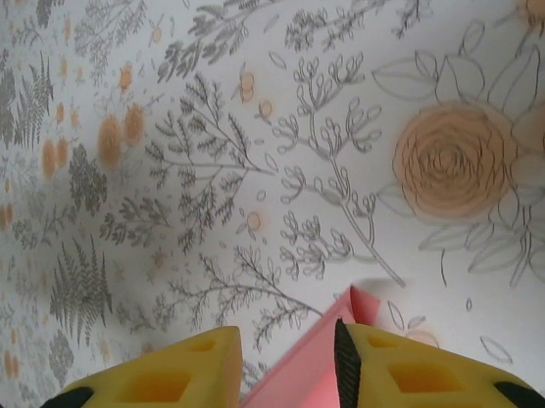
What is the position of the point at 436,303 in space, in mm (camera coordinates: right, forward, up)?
(56, 129, -34)

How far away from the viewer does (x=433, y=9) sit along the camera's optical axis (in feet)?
0.413

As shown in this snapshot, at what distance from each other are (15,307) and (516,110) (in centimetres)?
59.6

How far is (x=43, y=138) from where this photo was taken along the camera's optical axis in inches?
16.40

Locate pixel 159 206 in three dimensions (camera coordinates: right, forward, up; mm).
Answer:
(-74, 253, -2)

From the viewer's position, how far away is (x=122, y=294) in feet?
0.965

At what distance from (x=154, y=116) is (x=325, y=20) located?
0.141 m

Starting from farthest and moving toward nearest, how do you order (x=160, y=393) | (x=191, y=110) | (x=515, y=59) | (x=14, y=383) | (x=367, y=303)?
1. (x=14, y=383)
2. (x=191, y=110)
3. (x=367, y=303)
4. (x=515, y=59)
5. (x=160, y=393)

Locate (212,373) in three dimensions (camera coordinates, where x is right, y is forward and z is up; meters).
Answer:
(-0.011, 0.068, -0.030)

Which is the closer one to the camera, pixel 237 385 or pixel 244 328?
pixel 237 385

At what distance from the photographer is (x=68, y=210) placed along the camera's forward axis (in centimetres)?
37.0

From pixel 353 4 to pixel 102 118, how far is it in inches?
9.25

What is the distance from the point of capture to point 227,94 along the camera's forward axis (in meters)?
0.202

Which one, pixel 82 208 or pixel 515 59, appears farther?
pixel 82 208

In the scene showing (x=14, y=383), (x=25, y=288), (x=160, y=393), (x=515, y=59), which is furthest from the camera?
(x=14, y=383)

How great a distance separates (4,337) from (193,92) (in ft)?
1.764

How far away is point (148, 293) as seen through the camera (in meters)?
0.265

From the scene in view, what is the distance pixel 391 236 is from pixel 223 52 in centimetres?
13.2

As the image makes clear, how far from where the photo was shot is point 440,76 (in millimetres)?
125

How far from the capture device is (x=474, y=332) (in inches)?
4.75

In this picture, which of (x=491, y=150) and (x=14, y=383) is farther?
(x=14, y=383)

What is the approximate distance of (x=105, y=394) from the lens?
0.204 ft
